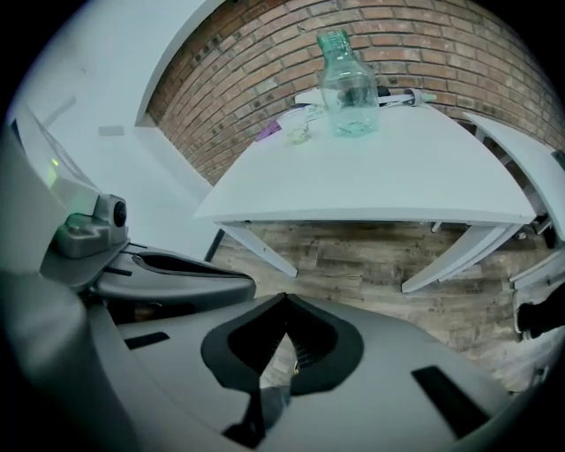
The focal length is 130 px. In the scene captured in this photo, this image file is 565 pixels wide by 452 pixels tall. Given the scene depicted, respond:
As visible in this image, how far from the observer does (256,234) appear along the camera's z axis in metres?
1.32

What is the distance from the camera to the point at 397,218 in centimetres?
14.6

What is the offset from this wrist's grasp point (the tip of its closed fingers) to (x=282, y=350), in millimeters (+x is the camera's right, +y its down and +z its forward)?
(-13, 699, 559)

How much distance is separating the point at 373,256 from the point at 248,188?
2.772ft

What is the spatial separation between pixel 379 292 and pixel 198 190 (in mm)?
1651

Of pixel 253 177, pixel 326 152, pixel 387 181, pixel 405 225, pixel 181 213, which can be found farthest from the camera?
pixel 181 213

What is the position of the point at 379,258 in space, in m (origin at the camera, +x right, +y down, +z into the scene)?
(0.597, 0.180, 0.742)

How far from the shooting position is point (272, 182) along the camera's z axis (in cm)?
28.4

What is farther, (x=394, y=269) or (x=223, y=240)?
(x=223, y=240)

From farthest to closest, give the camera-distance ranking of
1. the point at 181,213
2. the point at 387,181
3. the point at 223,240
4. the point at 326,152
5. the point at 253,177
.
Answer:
the point at 223,240 > the point at 181,213 > the point at 253,177 > the point at 326,152 > the point at 387,181

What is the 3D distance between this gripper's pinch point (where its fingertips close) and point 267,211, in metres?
0.16

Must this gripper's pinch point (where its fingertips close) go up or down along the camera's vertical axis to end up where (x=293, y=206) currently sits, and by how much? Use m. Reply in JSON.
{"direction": "up", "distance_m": 0.093}

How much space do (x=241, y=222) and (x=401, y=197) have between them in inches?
18.46

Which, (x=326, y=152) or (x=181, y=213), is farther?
(x=181, y=213)

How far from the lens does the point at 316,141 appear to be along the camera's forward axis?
300 mm

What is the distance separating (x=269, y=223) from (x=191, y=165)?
94.6cm

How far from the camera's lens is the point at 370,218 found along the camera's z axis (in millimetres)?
164

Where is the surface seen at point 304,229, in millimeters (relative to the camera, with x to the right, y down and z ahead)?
(153, -9, 1113)

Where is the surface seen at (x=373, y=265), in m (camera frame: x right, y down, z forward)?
(0.554, 0.221, 0.737)

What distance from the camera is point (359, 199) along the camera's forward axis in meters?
0.17

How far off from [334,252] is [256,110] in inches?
38.54

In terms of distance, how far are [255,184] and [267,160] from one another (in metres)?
0.11

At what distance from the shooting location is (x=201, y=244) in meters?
1.31

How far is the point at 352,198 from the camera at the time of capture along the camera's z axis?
0.570ft

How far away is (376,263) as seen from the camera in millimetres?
733

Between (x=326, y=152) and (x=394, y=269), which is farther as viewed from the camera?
(x=394, y=269)

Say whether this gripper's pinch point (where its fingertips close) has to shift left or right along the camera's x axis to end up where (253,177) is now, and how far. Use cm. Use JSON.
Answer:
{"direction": "left", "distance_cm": 8.0}
